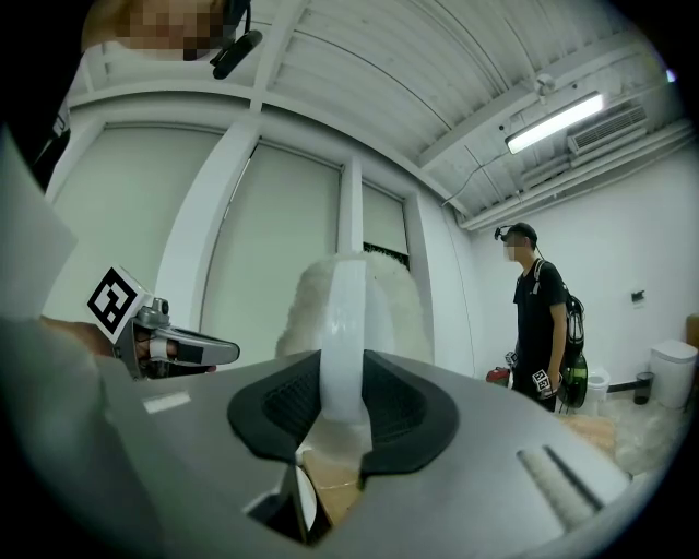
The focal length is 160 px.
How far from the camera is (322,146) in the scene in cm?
123.8

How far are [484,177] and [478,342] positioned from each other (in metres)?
2.200

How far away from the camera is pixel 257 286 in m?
0.915

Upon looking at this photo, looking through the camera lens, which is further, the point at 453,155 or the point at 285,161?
the point at 453,155

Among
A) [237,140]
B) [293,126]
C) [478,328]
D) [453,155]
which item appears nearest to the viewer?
[237,140]

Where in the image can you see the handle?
(341, 326)

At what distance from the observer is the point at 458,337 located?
1.516 metres

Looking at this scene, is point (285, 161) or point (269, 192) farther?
point (285, 161)

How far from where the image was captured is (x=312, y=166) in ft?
4.278

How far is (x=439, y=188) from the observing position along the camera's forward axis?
175.1 centimetres

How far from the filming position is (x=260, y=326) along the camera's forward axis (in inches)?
34.33

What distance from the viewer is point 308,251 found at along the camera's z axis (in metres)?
1.125

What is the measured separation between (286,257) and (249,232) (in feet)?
0.970

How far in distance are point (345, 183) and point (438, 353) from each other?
170.1 cm

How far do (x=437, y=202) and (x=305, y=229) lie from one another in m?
1.844

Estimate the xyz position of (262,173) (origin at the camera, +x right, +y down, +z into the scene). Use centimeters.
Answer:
(-67.4, -78.8, 106.4)

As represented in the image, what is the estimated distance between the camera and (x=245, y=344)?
80.8cm

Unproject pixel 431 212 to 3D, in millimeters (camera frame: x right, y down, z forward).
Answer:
(986, -757, 1799)
